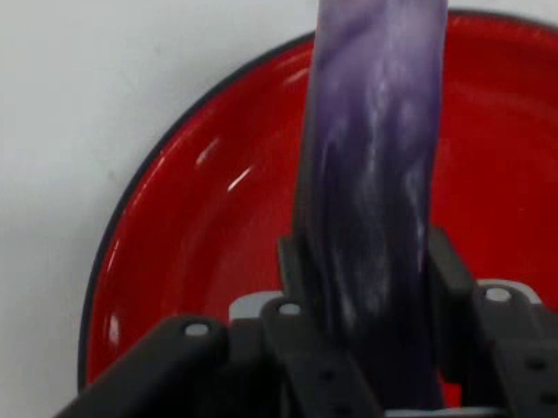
Estimate the distance from the camera to point 221,300. Use m.
Looks like 0.301 metres.
Point 158,230 is how far from point 507,74, in m?
It's about 0.135 metres.
What is the depth value of point 507,74, in m?
Looks like 0.304 metres.
Estimate the distance that separates point 282,325 and point 221,300. Use m.
The distance is about 0.157 metres.
What is the direct line distance between point 447,219 and point 28,248, in m?
They're about 0.156 metres apart.
Give me the depth of point 282,325. Use m.
Close to 0.146 metres.
From where this photo was taken, how far away is point 28,248, in m?
Roughly 0.318 metres.
Compute the depth of point 158,230 in camera coordinates. Use m.
Around 0.299 metres.
